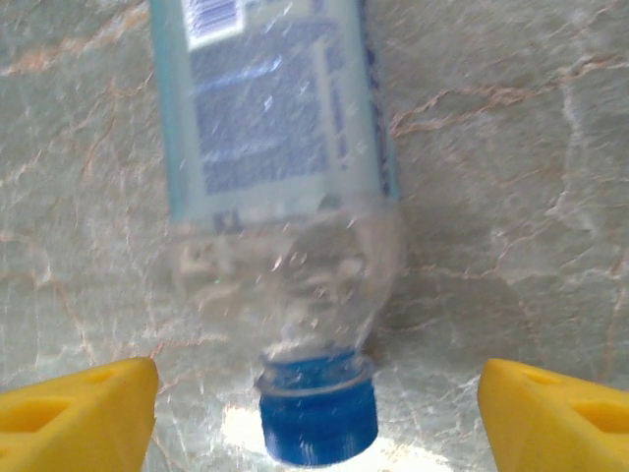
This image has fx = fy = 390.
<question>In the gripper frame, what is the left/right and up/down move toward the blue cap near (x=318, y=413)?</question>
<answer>left by 0.0 centimetres and down by 1.0 centimetres</answer>
